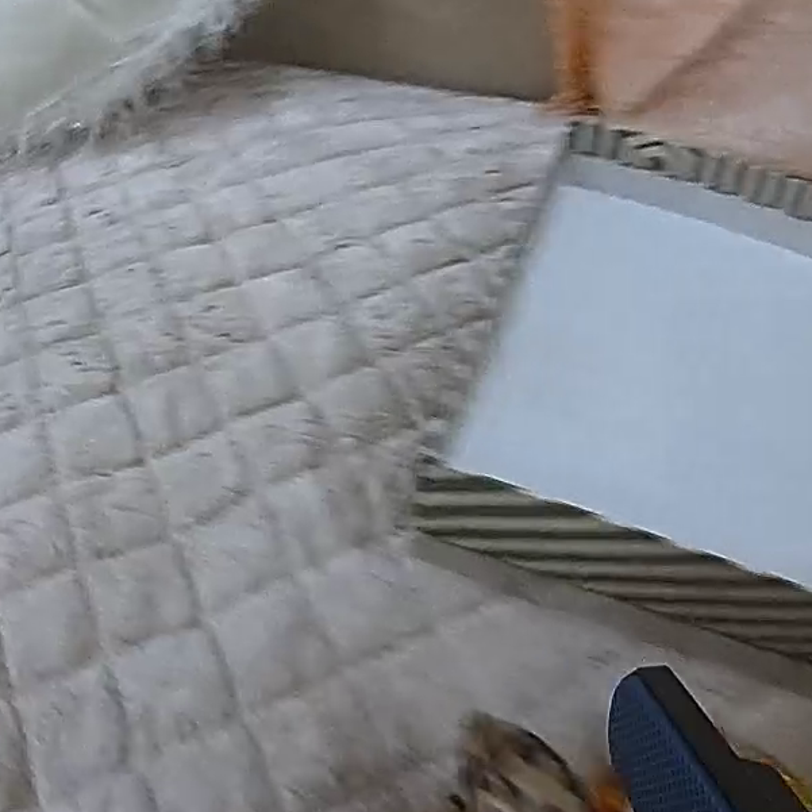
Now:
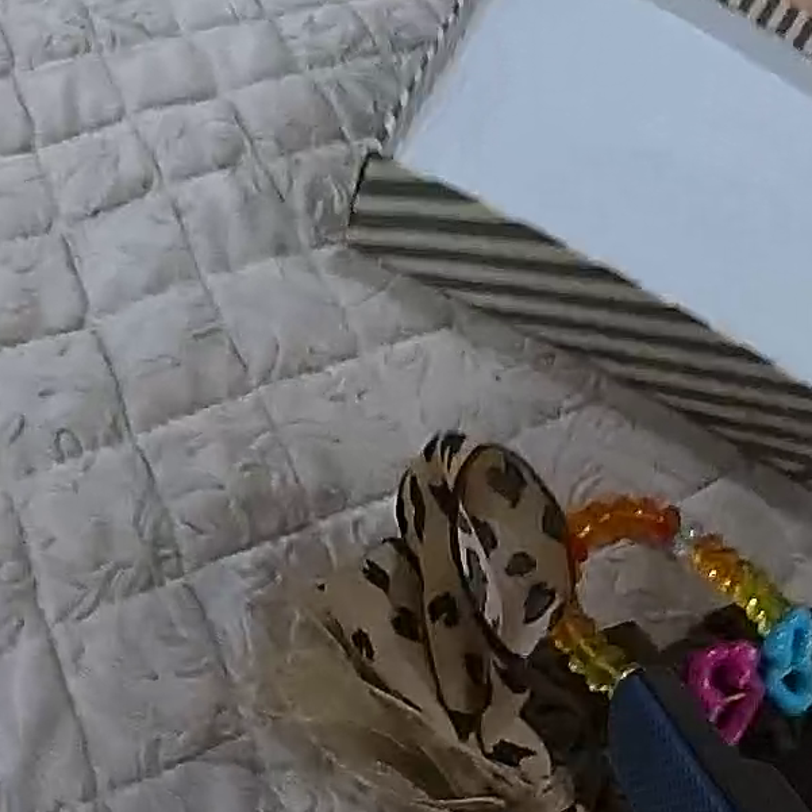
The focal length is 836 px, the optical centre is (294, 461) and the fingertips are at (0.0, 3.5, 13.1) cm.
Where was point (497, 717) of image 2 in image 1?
out of view
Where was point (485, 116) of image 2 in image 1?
[536, 384]
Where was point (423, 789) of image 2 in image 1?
out of view
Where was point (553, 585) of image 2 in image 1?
out of view
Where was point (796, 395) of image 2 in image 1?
out of view
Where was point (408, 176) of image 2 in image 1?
[459, 474]
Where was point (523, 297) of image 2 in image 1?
[574, 561]
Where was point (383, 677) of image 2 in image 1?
out of view
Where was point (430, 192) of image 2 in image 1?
[479, 486]
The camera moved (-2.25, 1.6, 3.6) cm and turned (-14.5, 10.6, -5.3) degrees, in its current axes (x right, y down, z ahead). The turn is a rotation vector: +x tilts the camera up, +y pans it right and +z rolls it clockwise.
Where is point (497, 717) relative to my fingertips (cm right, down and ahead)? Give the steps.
Same point in image 1: out of view, so can't triangulate
Depth ≈ 14.4 cm
Right of the camera ≈ 3.7 cm
Down from the camera ≈ 4.7 cm
Offset = (right, down, depth) - fingertips = (3.7, 4.7, 14.4) - (0.0, 3.5, 13.1) = (3.7, 1.2, 1.3) cm
Between the fingers? maybe
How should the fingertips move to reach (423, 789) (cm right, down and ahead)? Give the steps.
Same point in image 1: out of view, so can't triangulate
Depth ≈ 15.2 cm
Right of the camera ≈ 2.5 cm
Down from the camera ≈ 6.4 cm
Offset = (right, down, depth) - fingertips = (2.5, 6.4, 15.2) - (0.0, 3.5, 13.1) = (2.5, 2.9, 2.1) cm
Between the fingers? no
